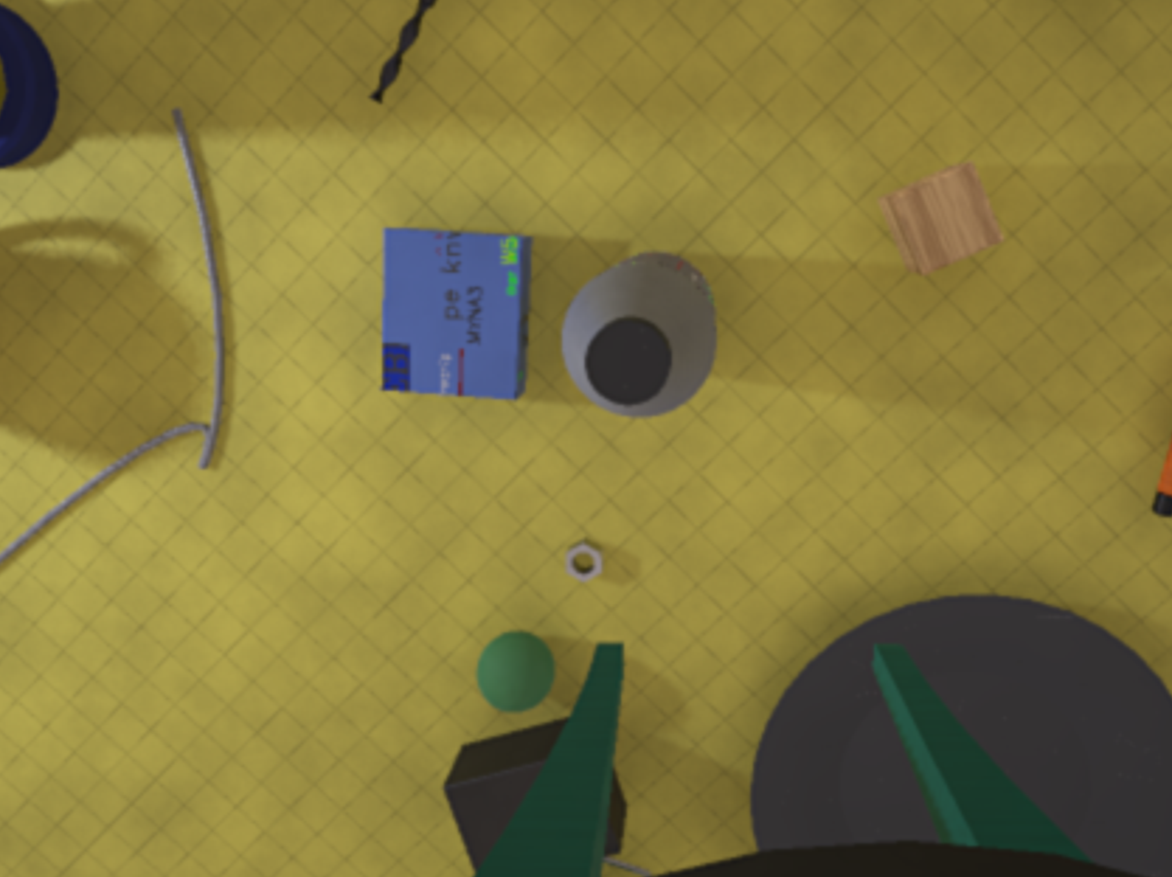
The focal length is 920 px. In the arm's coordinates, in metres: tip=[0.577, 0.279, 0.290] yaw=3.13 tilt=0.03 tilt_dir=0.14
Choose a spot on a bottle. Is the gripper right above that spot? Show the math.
Bottle: at (633, 344)
Going straight down, the gripper lands at: (719, 331)
Error right in the picture ~ -0.031 m
Error up in the picture ~ 0.019 m
Picture right, in the arm's axes = (cos(yaw), sin(yaw)) = (cos(3.13), sin(3.13)) = (-1.000, 0.012)
Picture up, in the arm's axes = (-sin(yaw), cos(yaw)) = (-0.012, -1.000)
Move = error right * picture right + error up * picture up = -0.031 * (-1.000, 0.012) + 0.019 * (-0.012, -1.000) = (0.031, -0.019) m
Goal = tip + move = (0.577, 0.279) + (0.031, -0.019) = (0.608, 0.260) m
Length of the move = sqrt(0.031**2 + (-0.019)**2) = 0.036 m
Lined up (within 0.02 m)? 0.036 >= 0.02, so no
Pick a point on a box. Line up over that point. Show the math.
Box: at (456, 313)
Going straight down, the gripper lands at: (719, 331)
Error right in the picture ~ -0.134 m
Error up in the picture ~ 0.013 m
Picture right, in the arm's axes = (cos(yaw), sin(yaw)) = (cos(3.13), sin(3.13)) = (-1.000, 0.012)
Picture up, in the arm's axes = (-sin(yaw), cos(yaw)) = (-0.012, -1.000)
Move = error right * picture right + error up * picture up = -0.134 * (-1.000, 0.012) + 0.013 * (-0.012, -1.000) = (0.134, -0.015) m
Goal = tip + move = (0.577, 0.279) + (0.134, -0.015) = (0.711, 0.264) m
Length of the move = sqrt(0.134**2 + (-0.015)**2) = 0.135 m
Lined up to begin with (within 0.02 m)? 0.135 >= 0.02, so no
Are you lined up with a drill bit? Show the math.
Drill bit: at (425, 4)
Going straight down, the gripper lands at: (719, 331)
Error right in the picture ~ -0.149 m
Error up in the picture ~ 0.169 m
Picture right, in the arm's axes = (cos(yaw), sin(yaw)) = (cos(3.13), sin(3.13)) = (-1.000, 0.012)
Picture up, in the arm's axes = (-sin(yaw), cos(yaw)) = (-0.012, -1.000)
Move = error right * picture right + error up * picture up = -0.149 * (-1.000, 0.012) + 0.169 * (-0.012, -1.000) = (0.147, -0.171) m
Goal = tip + move = (0.577, 0.279) + (0.147, -0.171) = (0.724, 0.108) m
Length of the move = sqrt(0.147**2 + (-0.171)**2) = 0.225 m
Lined up (within 0.02 m)? 0.225 >= 0.02, so no
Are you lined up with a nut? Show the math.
Nut: at (577, 569)
Going straight down, the gripper lands at: (719, 331)
Error right in the picture ~ -0.077 m
Error up in the picture ~ -0.132 m
Picture right, in the arm's axes = (cos(yaw), sin(yaw)) = (cos(3.13), sin(3.13)) = (-1.000, 0.012)
Picture up, in the arm's axes = (-sin(yaw), cos(yaw)) = (-0.012, -1.000)
Move = error right * picture right + error up * picture up = -0.077 * (-1.000, 0.012) + (-0.132) * (-0.012, -1.000) = (0.079, 0.131) m
Goal = tip + move = (0.577, 0.279) + (0.079, 0.131) = (0.656, 0.410) m
Length of the move = sqrt(0.079**2 + 0.131**2) = 0.153 m
Lined up (within 0.02 m)? 0.153 >= 0.02, so no
